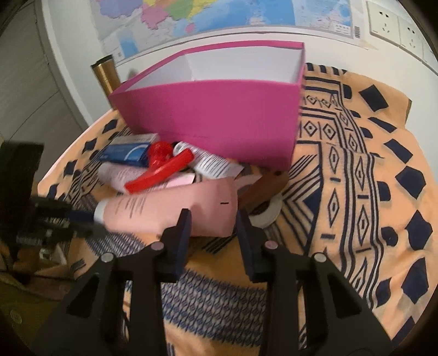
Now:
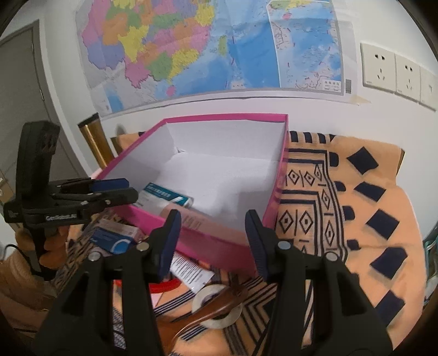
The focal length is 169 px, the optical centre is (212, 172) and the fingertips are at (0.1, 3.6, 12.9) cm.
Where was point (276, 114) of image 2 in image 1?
[293, 42]
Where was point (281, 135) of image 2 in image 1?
[298, 61]
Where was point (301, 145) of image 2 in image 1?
[316, 73]
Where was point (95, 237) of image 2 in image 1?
[106, 153]
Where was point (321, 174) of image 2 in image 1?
[336, 102]
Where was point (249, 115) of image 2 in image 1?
[268, 42]
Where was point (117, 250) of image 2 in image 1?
[132, 156]
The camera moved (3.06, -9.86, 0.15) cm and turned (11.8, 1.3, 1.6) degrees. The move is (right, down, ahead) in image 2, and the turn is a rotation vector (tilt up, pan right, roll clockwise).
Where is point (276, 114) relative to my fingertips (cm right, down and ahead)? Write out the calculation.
In image 1: (293, 42)
Lens distortion: too large to triangulate
Depth by eye ≈ 26.5 cm
Right of the camera ≈ 11.1 cm
Down from the camera ≈ -9.9 cm
From the fingertips = (right, down, depth) − fingertips = (11.1, -9.9, 26.5) − (0.1, 3.6, 12.9) = (11.0, -13.5, 13.6) cm
Between the fingers? no
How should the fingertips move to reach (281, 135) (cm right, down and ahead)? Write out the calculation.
In image 1: (298, 61)
Lens distortion: too large to triangulate
Depth by eye ≈ 28.7 cm
Right of the camera ≈ 12.7 cm
Down from the camera ≈ -6.6 cm
From the fingertips = (right, down, depth) − fingertips = (12.7, -6.6, 28.7) − (0.1, 3.6, 12.9) = (12.6, -10.2, 15.8) cm
Between the fingers? no
